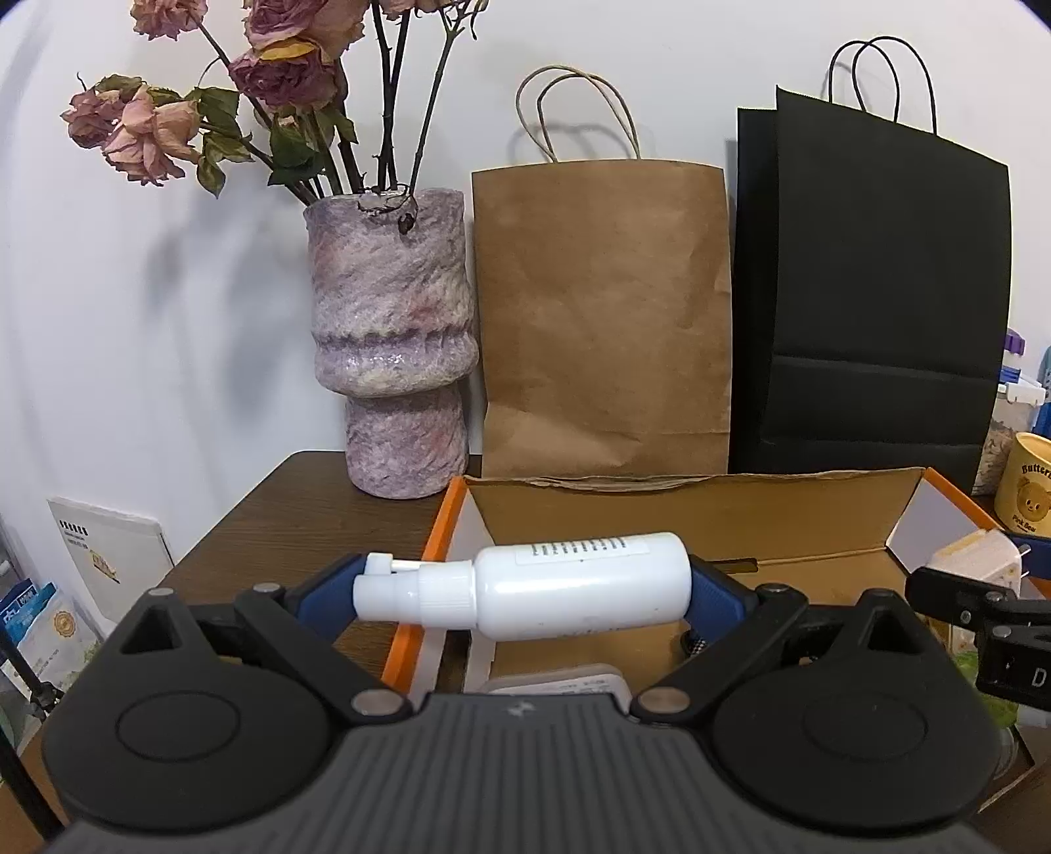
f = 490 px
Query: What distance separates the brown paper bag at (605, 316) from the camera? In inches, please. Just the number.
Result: 14.0
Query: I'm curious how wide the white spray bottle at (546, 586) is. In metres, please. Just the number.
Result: 0.027
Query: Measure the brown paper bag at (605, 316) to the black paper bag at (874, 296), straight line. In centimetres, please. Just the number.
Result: 20.9
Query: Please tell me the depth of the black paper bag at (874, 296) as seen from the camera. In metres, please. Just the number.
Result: 0.279
